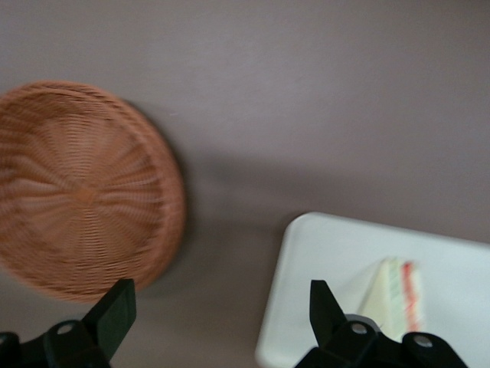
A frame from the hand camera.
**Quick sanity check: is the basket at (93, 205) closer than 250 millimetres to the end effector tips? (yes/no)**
no

